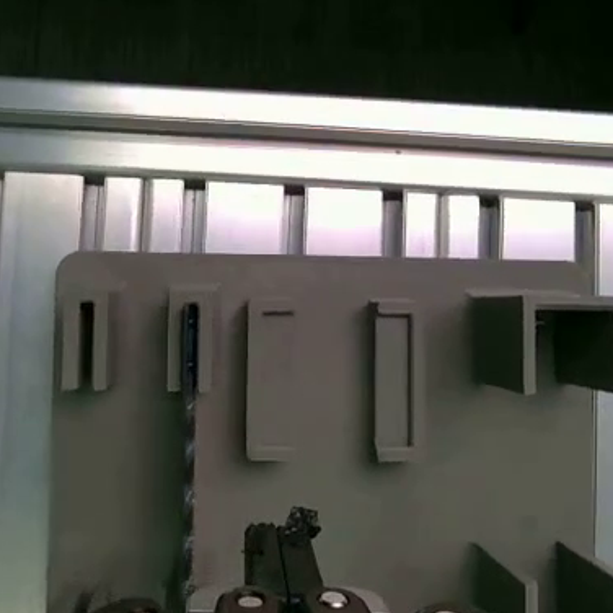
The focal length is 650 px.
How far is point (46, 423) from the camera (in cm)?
24.4
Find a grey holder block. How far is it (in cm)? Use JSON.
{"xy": [530, 336], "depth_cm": 21.3}
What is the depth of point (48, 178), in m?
0.251
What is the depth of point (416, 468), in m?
0.246
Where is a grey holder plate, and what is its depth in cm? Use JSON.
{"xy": [396, 396], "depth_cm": 23.7}
